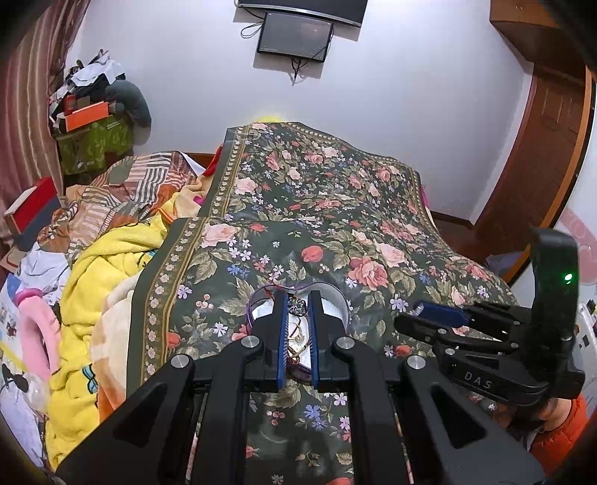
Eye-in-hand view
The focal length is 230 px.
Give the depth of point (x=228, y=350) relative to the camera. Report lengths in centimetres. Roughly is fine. 7 centimetres
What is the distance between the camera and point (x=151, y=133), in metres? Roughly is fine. 1.22 metres
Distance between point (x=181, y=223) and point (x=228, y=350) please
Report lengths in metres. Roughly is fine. 0.30 metres
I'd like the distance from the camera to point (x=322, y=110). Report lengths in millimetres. 1282 millimetres
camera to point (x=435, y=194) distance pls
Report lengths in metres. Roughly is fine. 1.74 metres
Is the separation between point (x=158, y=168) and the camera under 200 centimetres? yes
